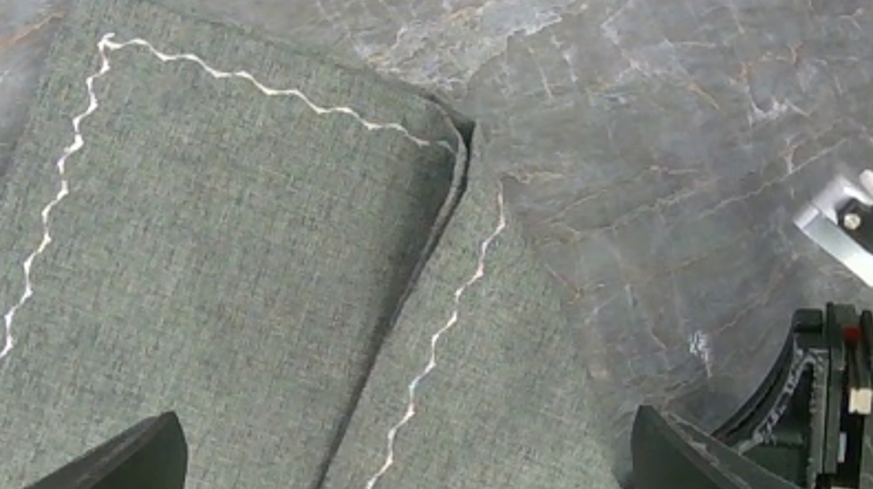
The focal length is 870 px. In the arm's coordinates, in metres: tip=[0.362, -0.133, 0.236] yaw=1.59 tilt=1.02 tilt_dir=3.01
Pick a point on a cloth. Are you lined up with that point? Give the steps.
Cloth: at (250, 236)
Where the gripper would land if it went straight down: (291, 436)
Error right in the image ≈ -0.018 m
Error up in the image ≈ 0.084 m
Image right, in the arm's axes = (cos(yaw), sin(yaw)) = (cos(1.59), sin(1.59)) = (-0.019, 1.000)
Image up, in the arm's axes = (-sin(yaw), cos(yaw)) = (-1.000, -0.019)
Move = error right × image right + error up × image up = -0.018 × (-0.019, 1.000) + 0.084 × (-1.000, -0.019) = (-0.084, -0.020) m
New position = tip + move = (0.362, -0.133) + (-0.084, -0.020) = (0.278, -0.153) m
Distance to move = √((-0.084)² + (-0.020)²) = 0.086 m
Lined up (within 0.02 m)? 0.086 ≥ 0.02, so no
